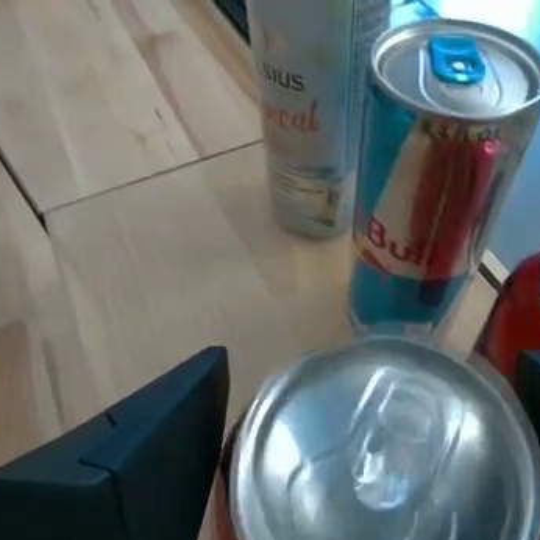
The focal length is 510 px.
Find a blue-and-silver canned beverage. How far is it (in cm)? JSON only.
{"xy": [459, 75], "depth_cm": 14.4}
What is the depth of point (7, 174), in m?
0.37
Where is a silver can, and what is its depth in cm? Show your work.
Position in the image: (390, 473)
Edges: (236, 449), (539, 449)
Span in pixels = 539 - 236 = 303 px
Physical span ≈ 5.4 cm
Depth = focal length · physical span / span in pixels = 510 · 5.4 / 303 = 9.1 cm
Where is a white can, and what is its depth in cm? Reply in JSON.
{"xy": [314, 36], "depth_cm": 18.0}
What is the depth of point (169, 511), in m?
0.07
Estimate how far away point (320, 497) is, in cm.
8.5
